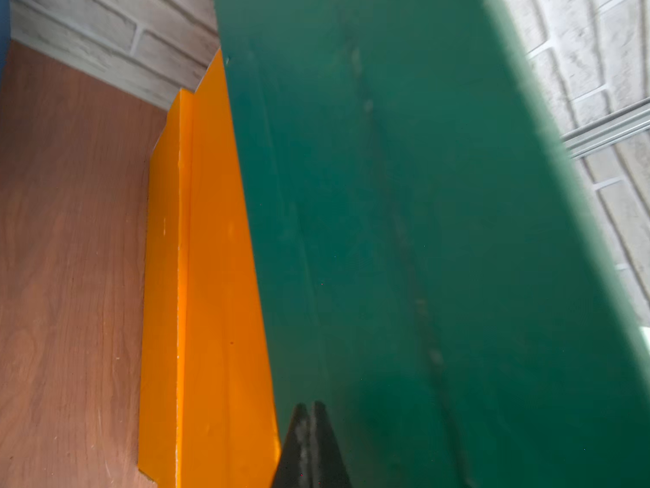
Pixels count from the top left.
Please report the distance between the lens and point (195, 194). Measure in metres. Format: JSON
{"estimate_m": 0.241}

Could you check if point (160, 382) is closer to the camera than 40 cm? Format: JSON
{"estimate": true}

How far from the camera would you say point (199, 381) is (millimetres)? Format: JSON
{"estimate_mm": 185}

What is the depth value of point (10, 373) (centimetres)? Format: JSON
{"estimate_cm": 22.8}

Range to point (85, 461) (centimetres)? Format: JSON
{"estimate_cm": 24.3}

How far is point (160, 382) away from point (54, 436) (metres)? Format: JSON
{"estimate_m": 0.101}

